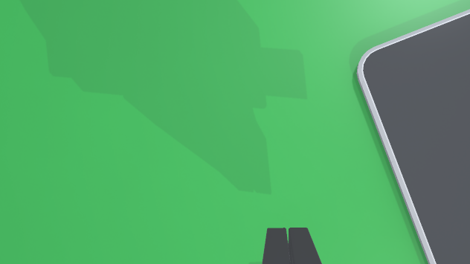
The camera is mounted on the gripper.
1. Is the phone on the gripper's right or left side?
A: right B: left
A
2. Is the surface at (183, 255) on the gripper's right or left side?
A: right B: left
B
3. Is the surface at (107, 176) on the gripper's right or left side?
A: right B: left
B
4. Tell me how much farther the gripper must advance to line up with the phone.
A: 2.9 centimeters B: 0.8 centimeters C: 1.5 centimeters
A
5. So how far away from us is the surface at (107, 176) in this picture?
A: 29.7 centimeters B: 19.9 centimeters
B
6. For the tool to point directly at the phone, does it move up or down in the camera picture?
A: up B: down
A
